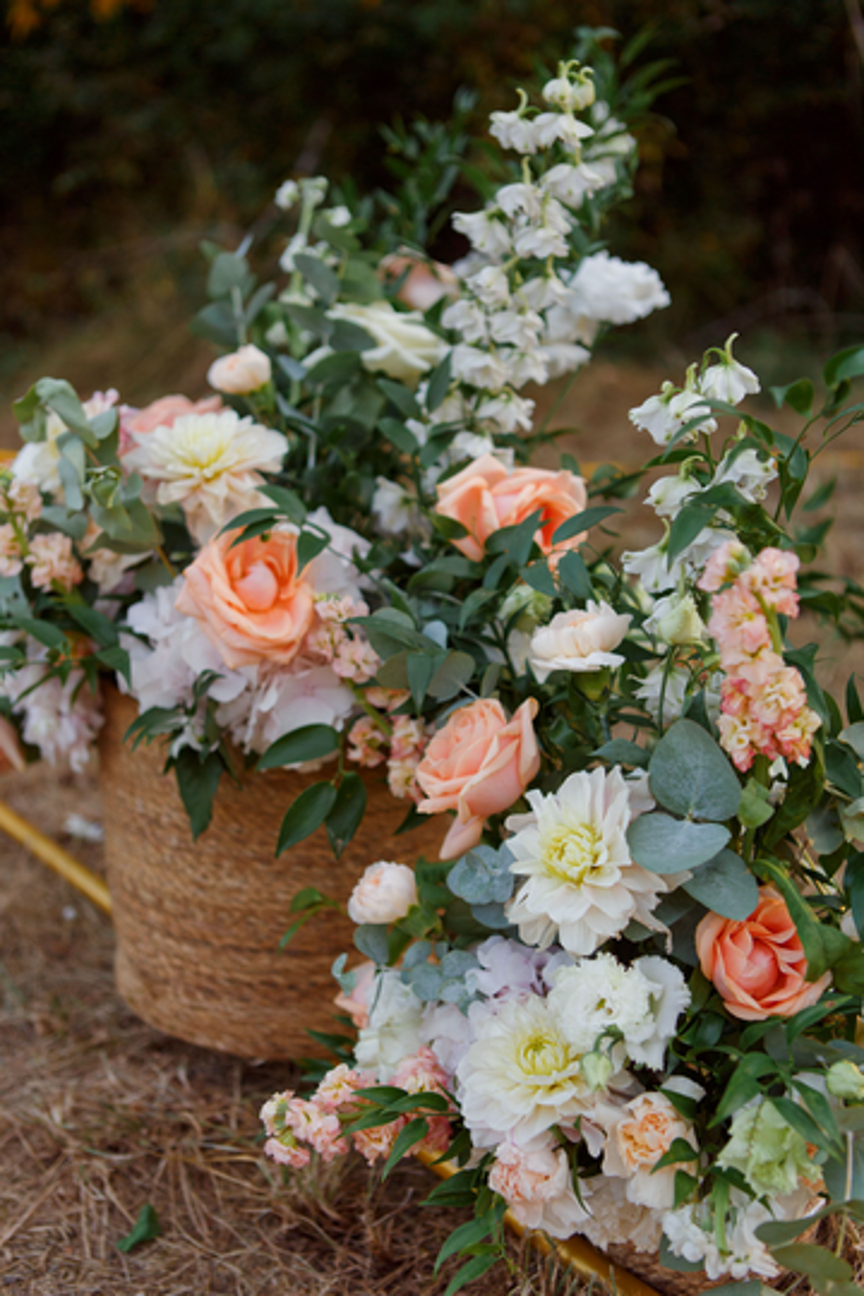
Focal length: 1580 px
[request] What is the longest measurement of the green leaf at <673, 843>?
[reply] Probably 5.5 cm.
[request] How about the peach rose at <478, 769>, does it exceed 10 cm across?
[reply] no
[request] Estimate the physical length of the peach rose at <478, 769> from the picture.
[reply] I'd say 11.2 cm.
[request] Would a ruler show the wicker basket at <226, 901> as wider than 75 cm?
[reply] no
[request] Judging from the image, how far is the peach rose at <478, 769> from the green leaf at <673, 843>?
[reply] 14.8 cm or so.
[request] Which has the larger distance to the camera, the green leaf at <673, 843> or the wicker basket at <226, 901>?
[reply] That would be the wicker basket.
